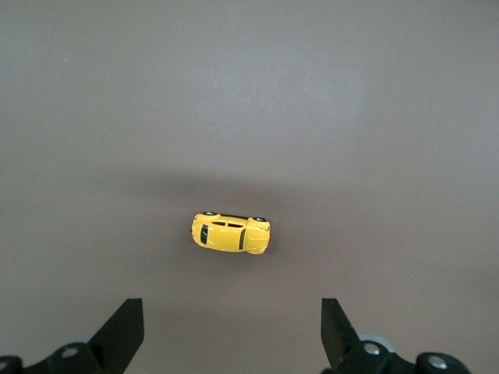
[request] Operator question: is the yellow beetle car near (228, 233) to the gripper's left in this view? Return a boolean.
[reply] True
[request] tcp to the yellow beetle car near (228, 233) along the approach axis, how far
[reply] Approx. 8.7 inches
